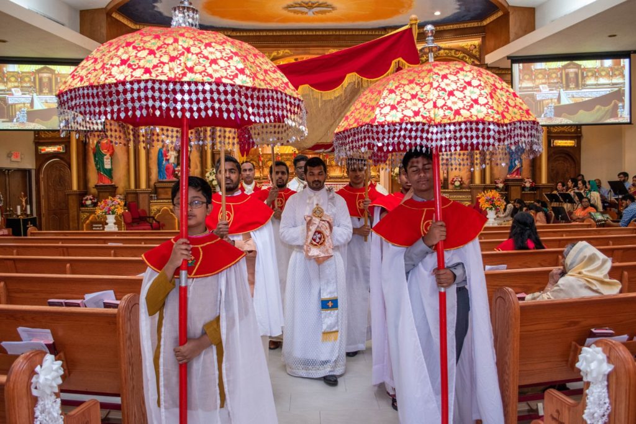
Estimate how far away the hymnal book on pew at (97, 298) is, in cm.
350.6
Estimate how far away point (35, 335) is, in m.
2.898
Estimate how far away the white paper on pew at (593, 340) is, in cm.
305.9
